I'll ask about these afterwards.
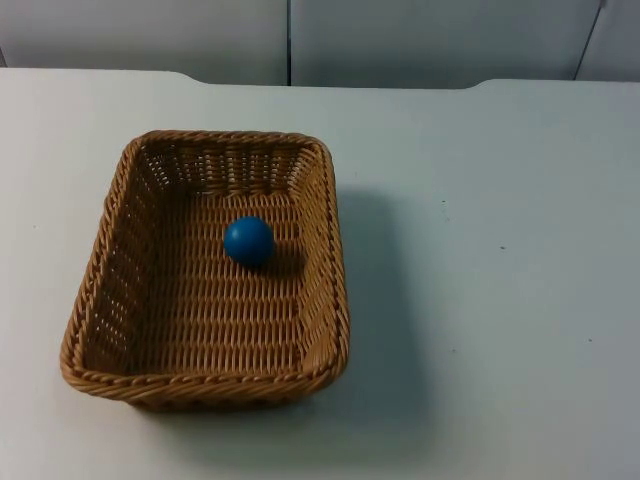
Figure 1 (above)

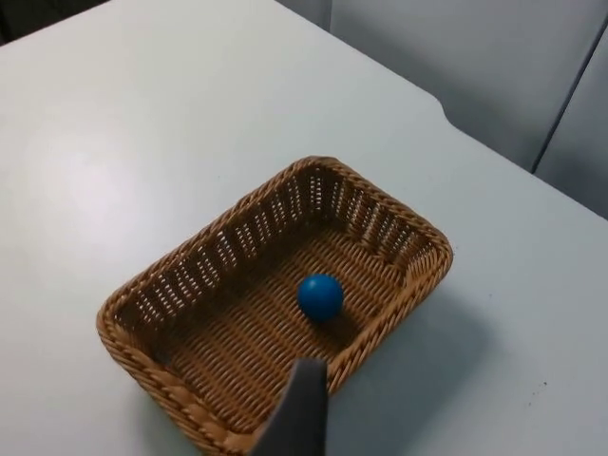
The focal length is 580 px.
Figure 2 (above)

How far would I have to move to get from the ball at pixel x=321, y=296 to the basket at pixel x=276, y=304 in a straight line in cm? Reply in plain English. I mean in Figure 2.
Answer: I'd say 5.8 cm.
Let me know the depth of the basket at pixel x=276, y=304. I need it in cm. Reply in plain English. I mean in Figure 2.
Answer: Somewhere near 57.0 cm.
